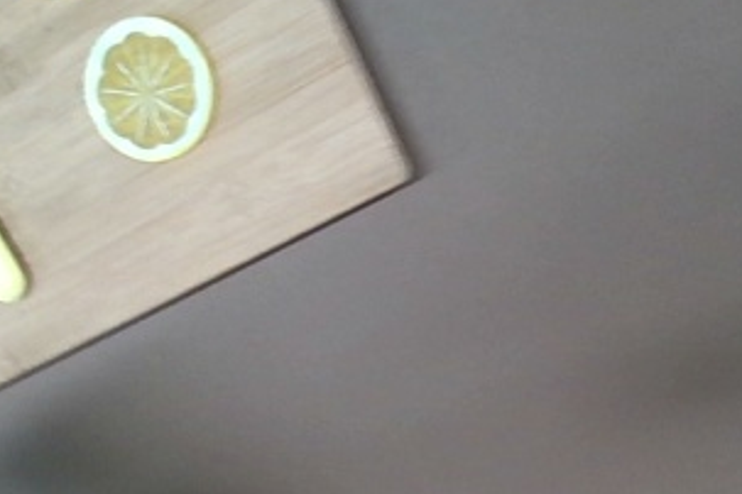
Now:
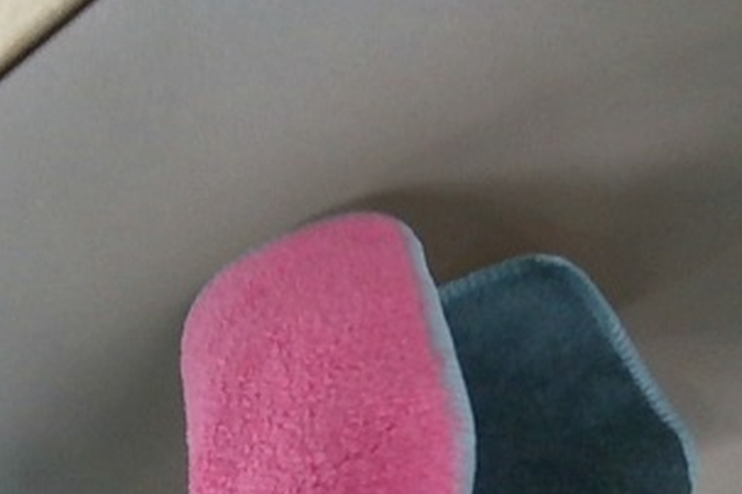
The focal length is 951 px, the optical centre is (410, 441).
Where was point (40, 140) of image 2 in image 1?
out of view
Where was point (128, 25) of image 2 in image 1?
[46, 392]
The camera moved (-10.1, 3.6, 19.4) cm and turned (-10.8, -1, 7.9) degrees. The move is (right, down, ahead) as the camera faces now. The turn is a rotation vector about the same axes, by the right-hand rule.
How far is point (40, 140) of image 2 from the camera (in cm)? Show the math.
Same point in image 1: out of view, so can't triangulate
Depth ≈ 31.2 cm
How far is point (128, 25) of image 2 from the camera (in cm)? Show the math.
Same point in image 1: (46, 392)
Lens distortion: small
Without the rotation = (46, 392) rotated by (10.8, 1, -7.9) degrees = (41, 261)
Parallax in y = 261 - 25 = 236 px
Pixels from centre = 261 - 441 = -180 px
Depth = (focal length * move down - pixels from centre * move ahead) / parallax = (951 * 3.6 - (-180) * 19.4) / 236 = (3423.6 - (-3492)) / 236 = 6915.6 / 236 = 29.3 cm
